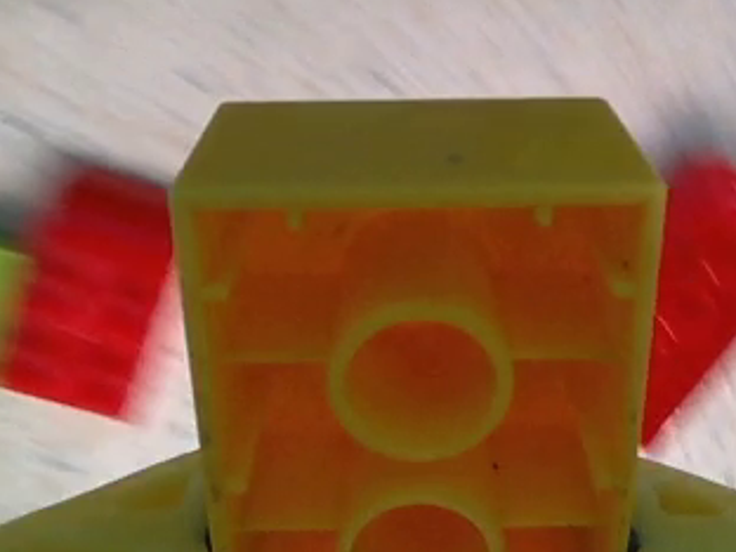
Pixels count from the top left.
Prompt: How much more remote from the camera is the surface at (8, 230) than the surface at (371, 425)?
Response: Approx. 14.8 cm.

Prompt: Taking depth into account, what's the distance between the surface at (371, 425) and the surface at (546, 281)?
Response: Approx. 1.5 cm.

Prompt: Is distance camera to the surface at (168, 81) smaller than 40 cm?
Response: Yes.

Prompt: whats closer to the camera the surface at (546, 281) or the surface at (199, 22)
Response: The surface at (546, 281).

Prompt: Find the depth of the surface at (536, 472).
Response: Approx. 6.5 cm.

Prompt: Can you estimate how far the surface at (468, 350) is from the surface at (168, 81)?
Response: Approx. 15.8 cm.

